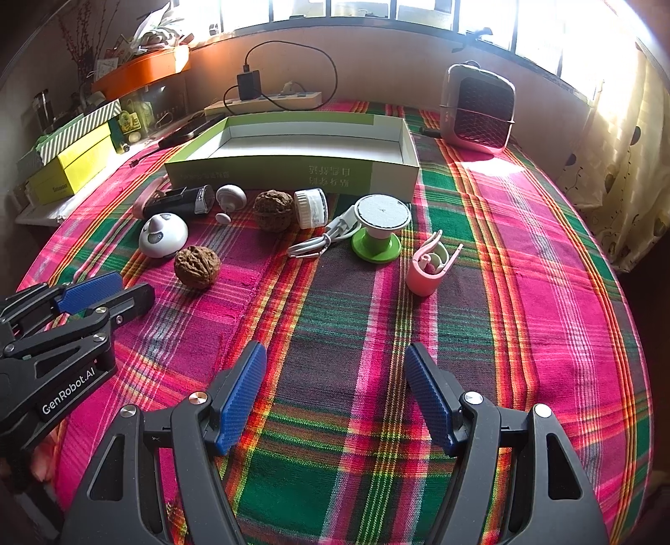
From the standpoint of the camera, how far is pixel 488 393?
107mm

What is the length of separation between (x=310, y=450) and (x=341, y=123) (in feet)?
1.092

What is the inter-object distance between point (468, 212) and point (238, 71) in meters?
0.636

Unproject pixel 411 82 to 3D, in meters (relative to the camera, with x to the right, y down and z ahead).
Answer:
(0.173, -0.438, 0.425)

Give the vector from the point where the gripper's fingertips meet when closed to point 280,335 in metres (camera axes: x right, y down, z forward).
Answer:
(-0.029, -0.008, 0.001)

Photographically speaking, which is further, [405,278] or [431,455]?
[405,278]

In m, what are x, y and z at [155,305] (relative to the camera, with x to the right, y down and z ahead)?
(-0.116, 0.016, 0.139)

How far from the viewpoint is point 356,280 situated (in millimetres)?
154

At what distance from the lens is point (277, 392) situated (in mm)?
111

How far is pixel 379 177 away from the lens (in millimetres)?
191

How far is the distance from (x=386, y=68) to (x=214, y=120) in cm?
38.0

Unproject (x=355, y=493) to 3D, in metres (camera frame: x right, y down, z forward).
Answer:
(0.009, 0.089, 0.081)

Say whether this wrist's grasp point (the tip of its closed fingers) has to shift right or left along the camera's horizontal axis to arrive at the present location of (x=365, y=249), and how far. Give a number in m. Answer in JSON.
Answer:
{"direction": "right", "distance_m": 0.020}

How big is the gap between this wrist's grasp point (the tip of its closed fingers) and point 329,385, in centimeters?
2.0

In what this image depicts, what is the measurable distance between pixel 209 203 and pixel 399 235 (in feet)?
0.511

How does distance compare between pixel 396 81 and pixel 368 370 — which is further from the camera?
pixel 396 81

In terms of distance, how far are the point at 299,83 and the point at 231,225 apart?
0.506m

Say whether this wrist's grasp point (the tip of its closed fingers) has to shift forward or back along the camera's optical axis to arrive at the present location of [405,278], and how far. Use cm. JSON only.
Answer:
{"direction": "forward", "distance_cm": 2.5}

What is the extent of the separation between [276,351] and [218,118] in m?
0.501

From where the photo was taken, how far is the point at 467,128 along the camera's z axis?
0.913 ft

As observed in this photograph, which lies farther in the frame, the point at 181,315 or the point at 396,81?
the point at 396,81

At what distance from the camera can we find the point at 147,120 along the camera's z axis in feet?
1.326

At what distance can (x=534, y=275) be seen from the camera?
15.7 cm

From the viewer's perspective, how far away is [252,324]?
0.134m

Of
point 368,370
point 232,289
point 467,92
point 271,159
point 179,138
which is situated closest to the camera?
point 368,370

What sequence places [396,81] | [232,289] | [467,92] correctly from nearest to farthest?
[232,289], [467,92], [396,81]

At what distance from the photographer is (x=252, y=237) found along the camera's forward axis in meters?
0.177
